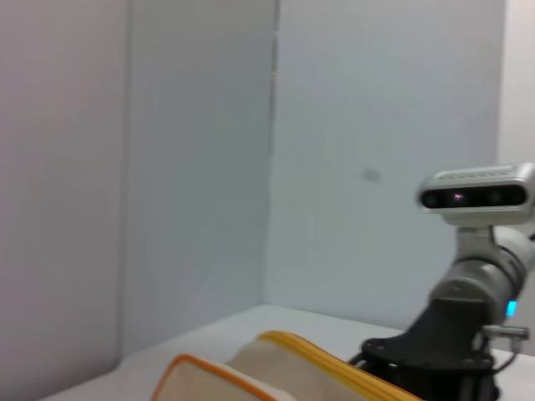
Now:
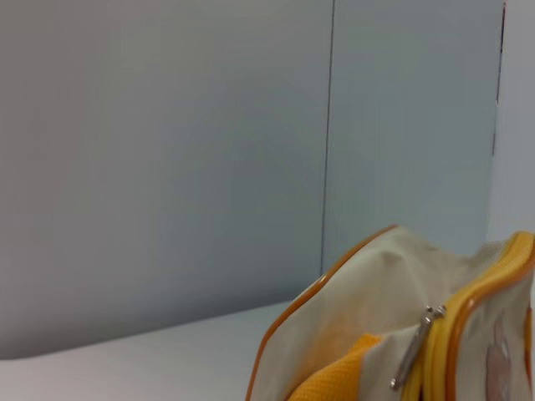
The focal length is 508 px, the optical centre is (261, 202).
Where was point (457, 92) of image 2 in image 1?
[238, 164]
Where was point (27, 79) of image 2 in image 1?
out of view
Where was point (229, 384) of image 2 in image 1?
out of view
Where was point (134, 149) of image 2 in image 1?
out of view
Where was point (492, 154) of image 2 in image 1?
[266, 216]
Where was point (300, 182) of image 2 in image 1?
[94, 255]
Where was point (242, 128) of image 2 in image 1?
[34, 206]
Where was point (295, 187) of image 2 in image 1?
[89, 261]
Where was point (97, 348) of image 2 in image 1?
out of view
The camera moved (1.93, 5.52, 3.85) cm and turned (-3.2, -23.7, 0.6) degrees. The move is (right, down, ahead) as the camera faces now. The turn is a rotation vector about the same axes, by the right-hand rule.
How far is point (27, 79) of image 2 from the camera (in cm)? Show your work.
Same point in image 1: out of view, so can't triangulate
Depth by eye ≈ 42.2 cm
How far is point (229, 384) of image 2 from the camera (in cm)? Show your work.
Same point in image 1: out of view, so can't triangulate
Depth by eye ≈ 40.3 cm
